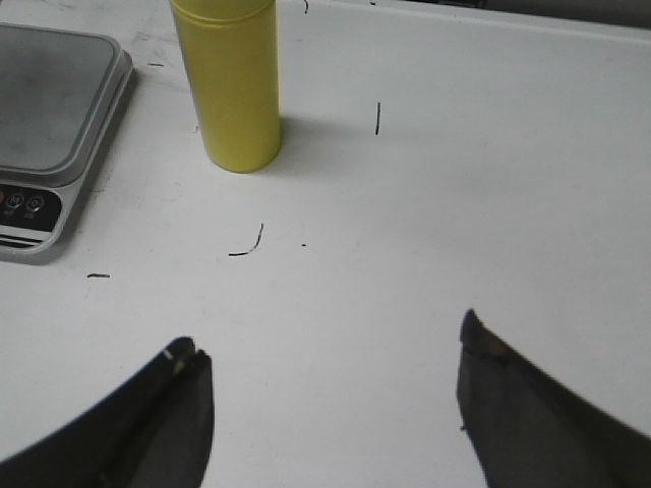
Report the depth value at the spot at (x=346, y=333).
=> Around 35.1 centimetres
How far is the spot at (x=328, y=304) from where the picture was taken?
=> Around 36.1 centimetres
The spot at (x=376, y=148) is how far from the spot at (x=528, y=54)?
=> Around 20.3 centimetres
